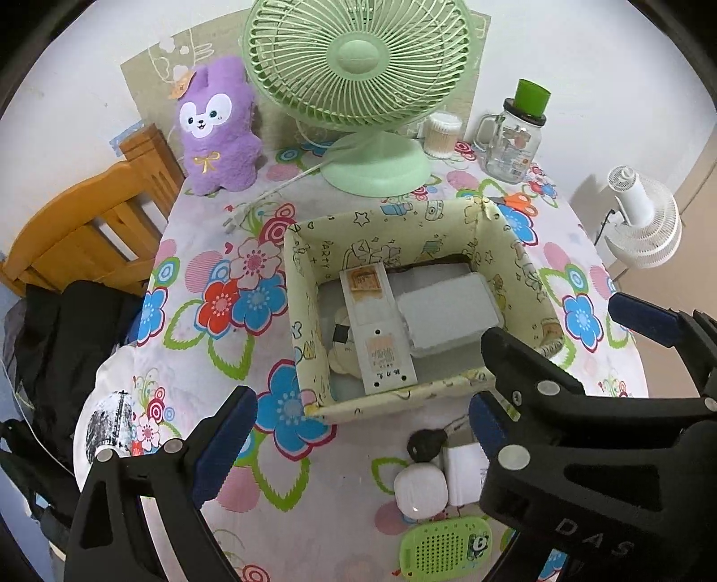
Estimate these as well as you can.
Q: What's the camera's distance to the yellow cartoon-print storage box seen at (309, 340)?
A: 184 mm
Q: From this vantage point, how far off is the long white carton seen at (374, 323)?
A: 242 mm
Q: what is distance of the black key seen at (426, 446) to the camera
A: 229 mm
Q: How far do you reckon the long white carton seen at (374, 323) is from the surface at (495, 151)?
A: 362 mm
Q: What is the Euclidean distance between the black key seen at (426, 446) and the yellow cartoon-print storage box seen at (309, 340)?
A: 148 mm
